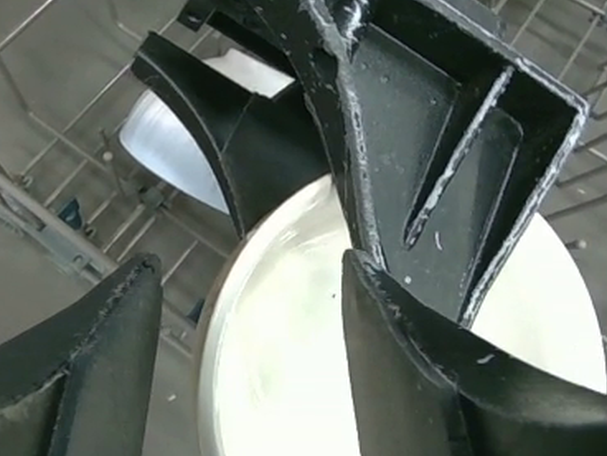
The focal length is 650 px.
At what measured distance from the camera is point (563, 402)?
0.231ft

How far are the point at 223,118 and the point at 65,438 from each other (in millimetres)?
151

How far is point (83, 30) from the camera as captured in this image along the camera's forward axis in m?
0.46

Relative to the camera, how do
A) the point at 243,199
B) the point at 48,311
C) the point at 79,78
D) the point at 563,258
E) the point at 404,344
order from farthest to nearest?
the point at 79,78
the point at 48,311
the point at 243,199
the point at 563,258
the point at 404,344

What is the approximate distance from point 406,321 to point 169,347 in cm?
30.7

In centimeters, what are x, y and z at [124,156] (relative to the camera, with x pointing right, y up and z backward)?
(-12.1, 4.9, -42.5)

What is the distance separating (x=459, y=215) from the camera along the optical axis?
160mm

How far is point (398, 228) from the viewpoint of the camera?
153 mm

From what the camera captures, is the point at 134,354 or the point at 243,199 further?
the point at 243,199

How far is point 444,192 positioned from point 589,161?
354mm

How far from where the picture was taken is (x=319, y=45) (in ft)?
0.46

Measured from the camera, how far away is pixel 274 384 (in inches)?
6.59

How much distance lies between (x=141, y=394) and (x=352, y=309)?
0.04m

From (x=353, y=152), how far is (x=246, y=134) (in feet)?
0.25

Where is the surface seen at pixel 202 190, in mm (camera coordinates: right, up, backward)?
(-46, 17, -290)

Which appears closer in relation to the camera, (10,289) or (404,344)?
(404,344)

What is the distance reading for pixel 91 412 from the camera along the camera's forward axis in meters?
0.09

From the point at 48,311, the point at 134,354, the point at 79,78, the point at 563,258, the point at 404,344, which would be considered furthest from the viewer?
the point at 79,78

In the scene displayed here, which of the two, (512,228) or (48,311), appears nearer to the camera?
(512,228)

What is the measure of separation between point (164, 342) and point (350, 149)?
0.902 ft

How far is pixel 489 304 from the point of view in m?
0.18

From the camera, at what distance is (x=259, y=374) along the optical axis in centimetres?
16.5

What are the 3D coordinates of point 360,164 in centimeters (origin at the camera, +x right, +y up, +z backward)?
(1.3, 1.4, -14.7)
